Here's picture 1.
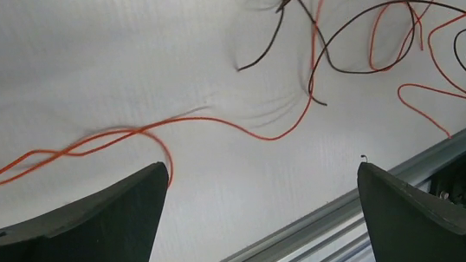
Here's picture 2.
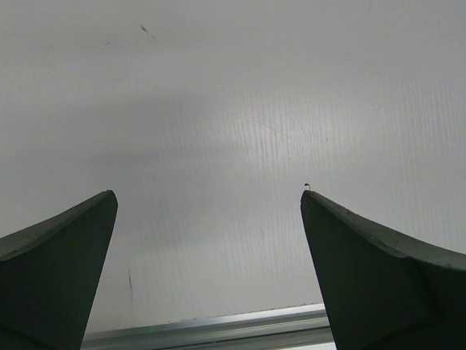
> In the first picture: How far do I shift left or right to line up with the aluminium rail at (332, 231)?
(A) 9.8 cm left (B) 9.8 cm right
(B) 9.8 cm right
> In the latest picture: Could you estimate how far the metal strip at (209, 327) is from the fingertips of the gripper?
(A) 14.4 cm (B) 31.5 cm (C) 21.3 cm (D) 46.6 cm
(C) 21.3 cm
